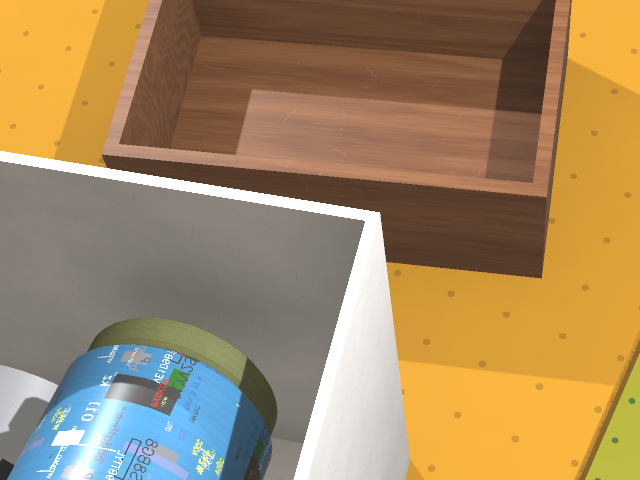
- distance from camera to point [100, 58]? Answer in a sentence.
- It's roughly 830 millimetres from the lens.
- Of the bin at [361, 113] and the jar at [154, 410], which has the smaller depth? Answer in a sentence.
- The jar sits closer.
- in the picture how much farther away point [269, 44] is than point [41, 347]
Tell me briefly.
- Close to 150 millimetres.
- I'm trying to figure out if point [518, 356] or point [274, 289] is closer to the camera. Which? Answer in a sentence.
- It looks like point [274, 289] is nearer.
- the depth at point [211, 325]? Tell me briefly.
- Depth: 601 millimetres.
